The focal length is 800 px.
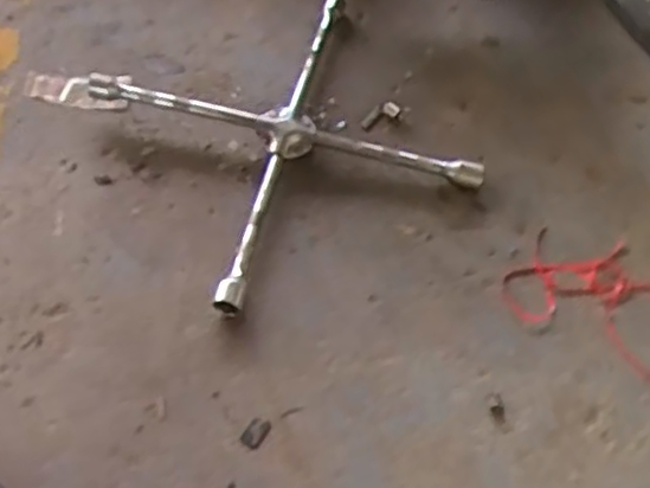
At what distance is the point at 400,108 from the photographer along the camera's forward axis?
928 mm

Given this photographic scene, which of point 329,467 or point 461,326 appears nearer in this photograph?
point 329,467

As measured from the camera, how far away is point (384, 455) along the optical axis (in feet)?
2.432

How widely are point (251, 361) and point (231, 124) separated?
274mm

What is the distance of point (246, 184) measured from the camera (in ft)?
2.830

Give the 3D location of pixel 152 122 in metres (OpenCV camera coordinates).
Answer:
(-0.194, -0.136, 0.904)

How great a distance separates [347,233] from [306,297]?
0.281ft

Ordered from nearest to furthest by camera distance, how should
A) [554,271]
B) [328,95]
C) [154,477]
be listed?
1. [154,477]
2. [554,271]
3. [328,95]

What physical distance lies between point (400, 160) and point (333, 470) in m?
0.343

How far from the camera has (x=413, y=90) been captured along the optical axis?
3.097 feet

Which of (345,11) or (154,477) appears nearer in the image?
(154,477)

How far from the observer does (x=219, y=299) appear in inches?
30.69

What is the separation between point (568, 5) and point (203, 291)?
2.056ft

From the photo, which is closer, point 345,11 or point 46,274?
point 46,274

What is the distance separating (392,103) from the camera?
920 millimetres

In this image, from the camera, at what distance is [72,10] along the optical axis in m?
0.991

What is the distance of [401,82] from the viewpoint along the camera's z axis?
945mm

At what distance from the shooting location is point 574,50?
3.315 feet

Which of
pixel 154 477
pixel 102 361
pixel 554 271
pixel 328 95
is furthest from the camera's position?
pixel 328 95

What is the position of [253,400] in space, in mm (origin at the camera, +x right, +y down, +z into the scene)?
(-66, 146, 752)

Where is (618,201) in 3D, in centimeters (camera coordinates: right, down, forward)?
(33.2, -4.8, 90.0)

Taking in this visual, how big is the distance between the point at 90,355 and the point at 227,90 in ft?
1.173

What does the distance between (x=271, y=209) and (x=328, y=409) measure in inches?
8.68
